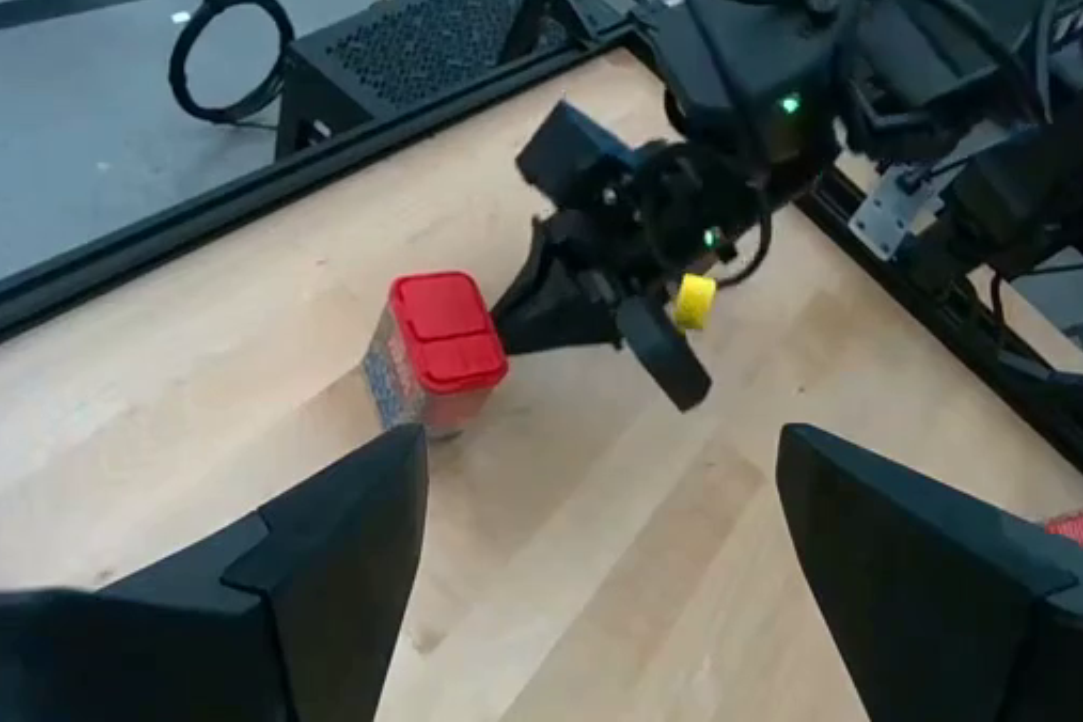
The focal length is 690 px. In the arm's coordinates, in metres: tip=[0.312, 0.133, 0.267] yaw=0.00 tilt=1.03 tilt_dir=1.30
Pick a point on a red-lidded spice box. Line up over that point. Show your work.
Red-lidded spice box: pixel (434, 362)
Where the gripper would land: (322, 705)
Error right in the image ≈ 0.012 m
Error up in the image ≈ 0.131 m
Image right, in the arm's axes = (cos(yaw), sin(yaw)) = (cos(0.00), sin(0.00)) = (1.000, 0.000)
Image up, in the arm's axes = (-sin(yaw), cos(yaw)) = (0.000, 1.000)
Move = error right * image right + error up * image up = 0.012 * (1.000, 0.000) + 0.131 * (0.000, 1.000) = (0.012, 0.131) m
Goal = tip + move = (0.312, 0.133) + (0.012, 0.131) = (0.324, 0.264) m
Length of the move = sqrt(0.012^2 + 0.131^2) = 0.132 m
Already lined up (within 0.02 m)? 0.132 >= 0.02, so no
